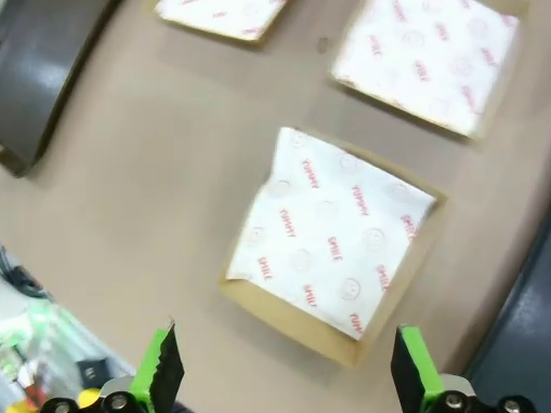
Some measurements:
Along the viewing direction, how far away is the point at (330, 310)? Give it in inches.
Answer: 12.1 in or so.
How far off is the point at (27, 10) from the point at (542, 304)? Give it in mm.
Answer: Approximately 736 mm.
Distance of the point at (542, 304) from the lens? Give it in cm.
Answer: Around 25.0 cm.
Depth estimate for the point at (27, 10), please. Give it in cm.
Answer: Maybe 46.8 cm.
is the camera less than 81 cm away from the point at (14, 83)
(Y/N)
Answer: Y
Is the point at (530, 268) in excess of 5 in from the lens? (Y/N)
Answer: Y
